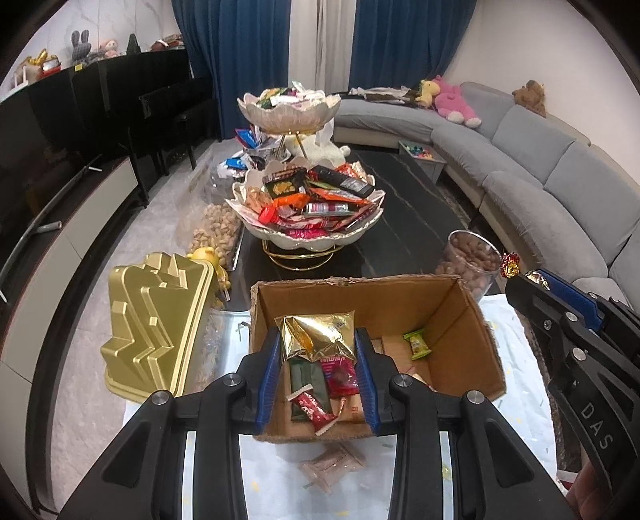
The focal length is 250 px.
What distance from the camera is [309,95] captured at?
400 mm

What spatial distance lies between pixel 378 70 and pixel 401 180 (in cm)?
197.1

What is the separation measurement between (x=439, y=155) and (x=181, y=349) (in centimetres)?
181.0

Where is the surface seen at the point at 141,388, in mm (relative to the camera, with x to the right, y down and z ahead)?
(-187, 125, 190)

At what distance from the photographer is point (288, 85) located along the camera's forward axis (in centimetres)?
176.9

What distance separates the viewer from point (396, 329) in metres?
0.335

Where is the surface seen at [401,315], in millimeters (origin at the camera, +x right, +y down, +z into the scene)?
(109, 56, 303)

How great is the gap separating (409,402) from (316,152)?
667mm

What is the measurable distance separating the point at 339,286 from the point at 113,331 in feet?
0.812

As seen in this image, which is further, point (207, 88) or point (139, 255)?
point (207, 88)

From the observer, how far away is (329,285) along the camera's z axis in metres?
0.243

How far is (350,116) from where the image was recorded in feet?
4.750

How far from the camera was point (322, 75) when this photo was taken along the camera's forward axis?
1736mm

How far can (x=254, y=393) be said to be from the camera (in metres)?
0.074

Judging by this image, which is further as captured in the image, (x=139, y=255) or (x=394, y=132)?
(x=394, y=132)

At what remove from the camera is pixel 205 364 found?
0.275 meters

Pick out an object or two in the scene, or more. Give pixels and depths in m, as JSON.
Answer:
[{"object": "gold ridged tin", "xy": [156, 328], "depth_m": 0.212}, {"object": "two-tier bowl stand", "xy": [308, 236], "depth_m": 0.387}, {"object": "green packet", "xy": [416, 344], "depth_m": 0.328}, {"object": "red bar", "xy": [314, 408], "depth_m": 0.272}, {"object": "open cardboard box", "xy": [472, 320], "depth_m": 0.230}, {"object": "gold foil snack packet", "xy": [318, 334], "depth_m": 0.114}]

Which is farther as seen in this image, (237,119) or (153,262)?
(237,119)
